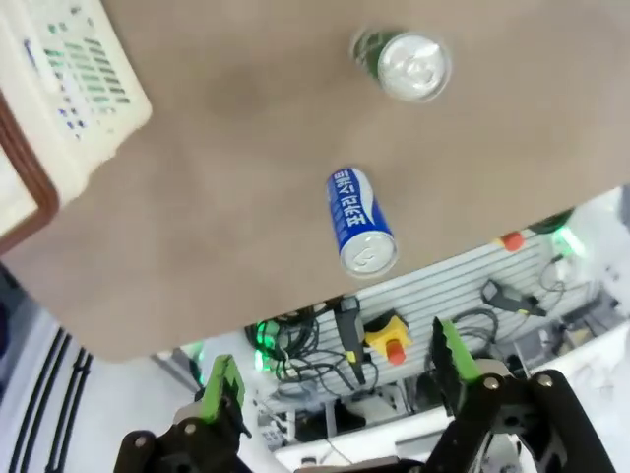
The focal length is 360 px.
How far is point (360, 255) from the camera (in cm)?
31.3
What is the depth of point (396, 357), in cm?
69.8
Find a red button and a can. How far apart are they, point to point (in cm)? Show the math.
Red button: pixel (397, 355), depth ≈ 69.8 cm
Can: pixel (366, 243), depth ≈ 30.7 cm
Gap in the image plane ≈ 26.0 cm
Depth gap = 69.8 − 30.7 = 39.1 cm
Total distance = √(gap in the image plane² + depth gap²) = √(26.0² + 39.1²) = 47.0 cm
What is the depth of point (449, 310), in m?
0.773
